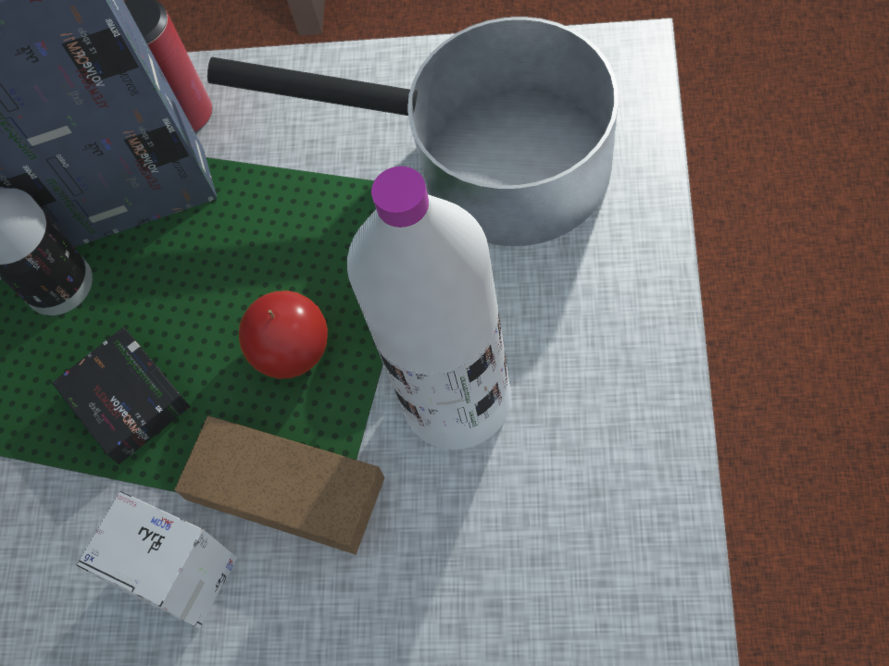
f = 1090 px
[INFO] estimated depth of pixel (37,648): 0.831 metres.
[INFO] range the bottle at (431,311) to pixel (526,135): 0.375 metres.
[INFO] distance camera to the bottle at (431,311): 0.647 metres.
